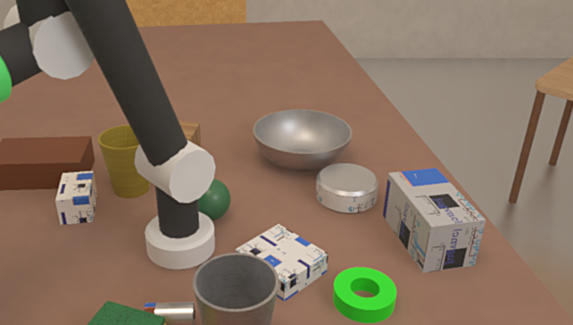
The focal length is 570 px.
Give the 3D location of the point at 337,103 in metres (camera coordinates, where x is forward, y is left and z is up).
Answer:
(1.101, -0.099, 0.115)

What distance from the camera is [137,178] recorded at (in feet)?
2.548

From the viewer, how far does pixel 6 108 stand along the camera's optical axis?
3.419ft

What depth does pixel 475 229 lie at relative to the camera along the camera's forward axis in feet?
2.173

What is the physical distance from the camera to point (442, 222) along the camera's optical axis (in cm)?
65.0

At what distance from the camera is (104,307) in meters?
0.556

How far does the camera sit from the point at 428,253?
663mm

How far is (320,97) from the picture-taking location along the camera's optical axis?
1.121 metres

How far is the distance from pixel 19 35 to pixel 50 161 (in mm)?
335

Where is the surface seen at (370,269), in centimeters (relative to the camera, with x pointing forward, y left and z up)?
(65.1, -9.5, -12.1)

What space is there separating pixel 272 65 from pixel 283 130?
376 millimetres

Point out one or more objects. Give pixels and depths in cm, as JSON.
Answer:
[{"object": "cup", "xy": [122, 162], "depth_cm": 75.3}, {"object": "can", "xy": [346, 188], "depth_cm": 76.7}, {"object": "box", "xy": [288, 259], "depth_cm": 64.5}]

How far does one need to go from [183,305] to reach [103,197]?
11.01 inches

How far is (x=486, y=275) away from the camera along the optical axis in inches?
26.70

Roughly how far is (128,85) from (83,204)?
0.842ft
